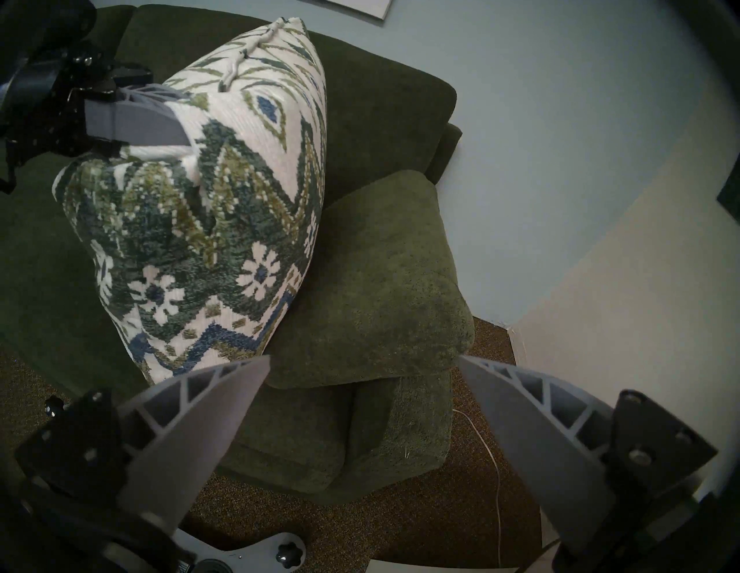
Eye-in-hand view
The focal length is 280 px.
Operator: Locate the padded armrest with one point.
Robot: (380, 279)
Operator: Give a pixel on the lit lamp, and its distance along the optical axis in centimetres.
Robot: There isn't a lit lamp in this view.
